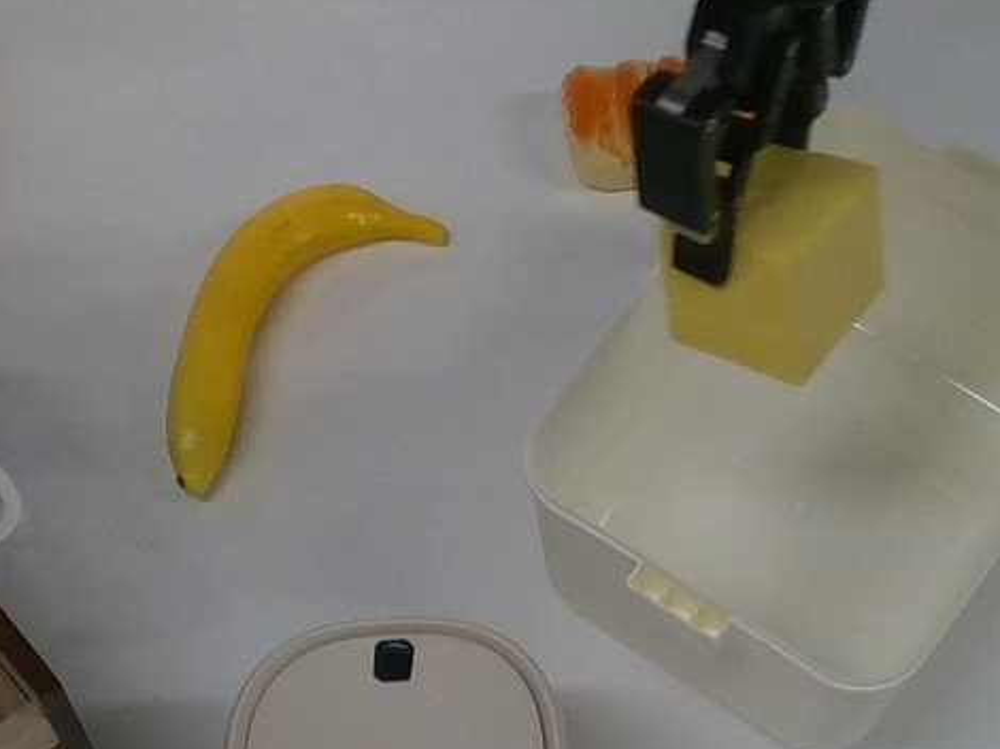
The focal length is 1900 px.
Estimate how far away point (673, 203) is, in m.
0.645
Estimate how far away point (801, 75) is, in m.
0.678
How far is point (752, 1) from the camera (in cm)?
59.6
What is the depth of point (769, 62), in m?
0.629
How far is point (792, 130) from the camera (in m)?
0.706
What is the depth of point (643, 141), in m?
0.620
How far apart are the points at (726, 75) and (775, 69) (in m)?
0.023
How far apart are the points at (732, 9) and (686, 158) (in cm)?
4.9
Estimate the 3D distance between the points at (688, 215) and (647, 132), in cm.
3.7
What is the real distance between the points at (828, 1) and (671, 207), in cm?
8.8
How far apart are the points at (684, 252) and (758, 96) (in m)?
0.069
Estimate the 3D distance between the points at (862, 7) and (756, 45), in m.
0.091
